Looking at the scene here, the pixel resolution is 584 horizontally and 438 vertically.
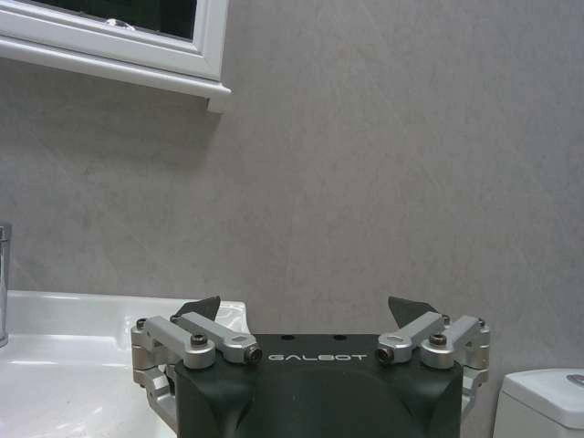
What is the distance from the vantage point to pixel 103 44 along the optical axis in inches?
20.44

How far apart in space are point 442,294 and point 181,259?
1.971 ft

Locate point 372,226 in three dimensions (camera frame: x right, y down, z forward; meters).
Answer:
(0.190, 0.010, 0.782)

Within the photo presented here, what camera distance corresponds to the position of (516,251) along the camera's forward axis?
2.915ft

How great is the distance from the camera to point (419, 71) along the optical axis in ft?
2.58

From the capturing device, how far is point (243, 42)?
2.241ft

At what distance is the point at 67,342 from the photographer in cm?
58.2

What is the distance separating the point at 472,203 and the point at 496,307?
275mm

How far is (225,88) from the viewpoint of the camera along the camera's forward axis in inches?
22.42

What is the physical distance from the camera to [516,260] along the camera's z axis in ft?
2.92

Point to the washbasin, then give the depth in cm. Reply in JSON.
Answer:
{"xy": [56, 365], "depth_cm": 52.2}

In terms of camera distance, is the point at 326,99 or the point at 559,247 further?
the point at 559,247

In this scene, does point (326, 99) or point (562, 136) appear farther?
point (562, 136)

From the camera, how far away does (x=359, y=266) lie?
30.71 inches

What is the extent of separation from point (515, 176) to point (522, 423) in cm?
58.5

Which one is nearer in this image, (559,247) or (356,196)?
(356,196)

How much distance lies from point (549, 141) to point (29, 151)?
1.15 metres

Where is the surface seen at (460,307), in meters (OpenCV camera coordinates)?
(0.421, 0.208, 0.854)
